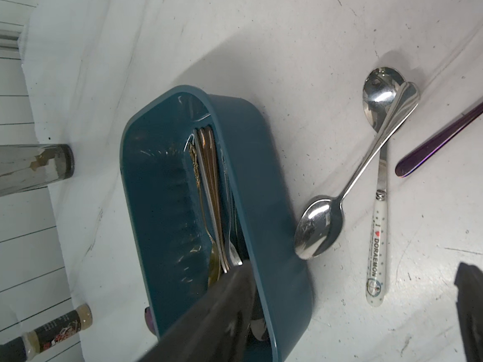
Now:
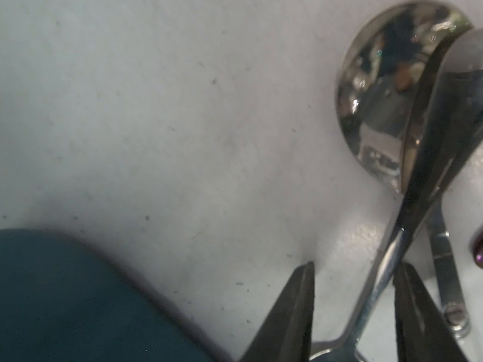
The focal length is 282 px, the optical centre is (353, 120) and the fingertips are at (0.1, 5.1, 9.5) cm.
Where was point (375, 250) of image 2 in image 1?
[361, 156]
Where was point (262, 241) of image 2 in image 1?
[323, 138]
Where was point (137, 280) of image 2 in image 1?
[271, 139]
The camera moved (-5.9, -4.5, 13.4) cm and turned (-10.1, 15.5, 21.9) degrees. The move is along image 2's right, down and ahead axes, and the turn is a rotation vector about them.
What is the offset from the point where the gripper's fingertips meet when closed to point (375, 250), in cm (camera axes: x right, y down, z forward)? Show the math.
In image 1: (361, 156)
Lens distortion: small
With the camera's turn undone = (361, 156) rotated by (10.1, -15.5, -21.9) degrees = (289, 116)
Shift in y = 116 - 250 = -134 px
Pixels from centre = 116 - 120 = -4 px
Depth = (focal length · move down - pixels from centre · move ahead) / shift = (282 · (-4.5) - (-4) · 13.4) / (-134) = (-1269 - (-53.6)) / (-134) = -1215.4 / (-134) = 9.1 cm
Right of the camera ≈ 0.7 cm
Down from the camera ≈ 3.9 cm
Offset = (right, down, depth) - fingertips = (0.7, 3.9, 9.1) - (0.1, 5.1, 9.5) = (0.6, -1.2, -0.4) cm
Would the fingertips close on that exact spot? maybe
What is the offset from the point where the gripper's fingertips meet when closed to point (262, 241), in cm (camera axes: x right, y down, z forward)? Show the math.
In image 1: (323, 138)
Lens distortion: small
With the camera's turn undone = (323, 138) rotated by (10.1, -15.5, -21.9) degrees = (243, 114)
Shift in y = 114 - 241 = -127 px
Pixels from centre = 114 - 120 = -6 px
Depth = (focal length · move down - pixels from centre · move ahead) / shift = (282 · (-4.5) - (-6) · 13.4) / (-127) = (-1269 - (-80.4)) / (-127) = -1188.6 / (-127) = 9.4 cm
Right of the camera ≈ -3.0 cm
Down from the camera ≈ 3.8 cm
Offset = (right, down, depth) - fingertips = (-3.0, 3.8, 9.4) - (0.1, 5.1, 9.5) = (-3.1, -1.3, -0.1) cm
Would the fingertips close on that exact spot? maybe
